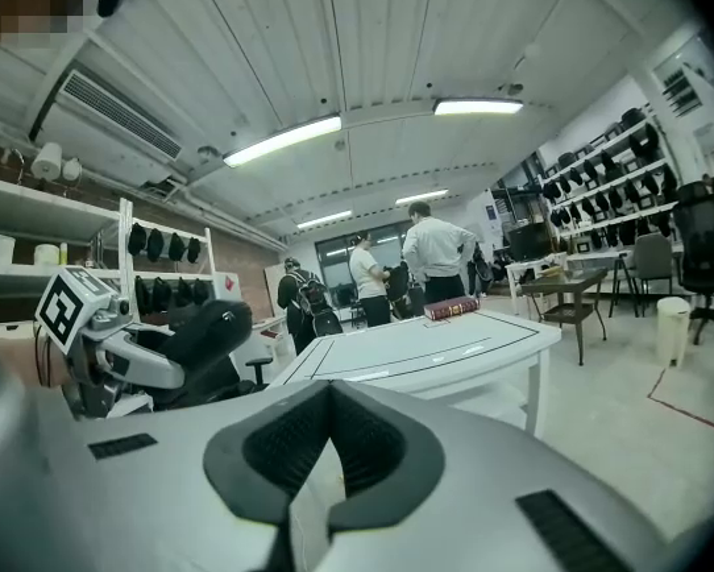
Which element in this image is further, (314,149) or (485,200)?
(485,200)

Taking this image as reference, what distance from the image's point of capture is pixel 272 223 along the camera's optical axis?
12.826 ft

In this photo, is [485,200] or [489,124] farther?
[485,200]

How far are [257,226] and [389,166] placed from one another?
2.874 m

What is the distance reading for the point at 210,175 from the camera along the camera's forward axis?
181.4cm

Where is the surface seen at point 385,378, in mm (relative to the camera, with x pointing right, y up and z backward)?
(70, -221, -452)

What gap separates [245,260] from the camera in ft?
12.105

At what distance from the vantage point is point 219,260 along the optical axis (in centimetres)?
284.0

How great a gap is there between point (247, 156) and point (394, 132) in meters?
1.949

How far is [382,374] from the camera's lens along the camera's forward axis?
1.556ft

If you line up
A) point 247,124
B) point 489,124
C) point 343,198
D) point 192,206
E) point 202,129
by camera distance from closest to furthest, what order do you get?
point 202,129, point 247,124, point 192,206, point 489,124, point 343,198

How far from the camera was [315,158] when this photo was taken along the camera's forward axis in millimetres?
2516

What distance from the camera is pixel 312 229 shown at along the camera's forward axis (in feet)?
15.065

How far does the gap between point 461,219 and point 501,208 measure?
1.681m

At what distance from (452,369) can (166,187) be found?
3052 mm

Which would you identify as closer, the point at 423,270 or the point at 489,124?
the point at 423,270

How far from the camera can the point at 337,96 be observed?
1.552 metres

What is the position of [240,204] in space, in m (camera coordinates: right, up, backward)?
(-2.084, 1.472, -3.075)

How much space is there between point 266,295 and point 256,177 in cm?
264.5

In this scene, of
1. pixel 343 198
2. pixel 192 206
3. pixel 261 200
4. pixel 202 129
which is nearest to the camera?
pixel 202 129

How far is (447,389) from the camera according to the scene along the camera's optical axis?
1.354ft

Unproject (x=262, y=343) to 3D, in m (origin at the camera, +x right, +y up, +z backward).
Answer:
(-1.419, -0.885, -2.768)

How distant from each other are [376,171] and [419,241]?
2.308 m
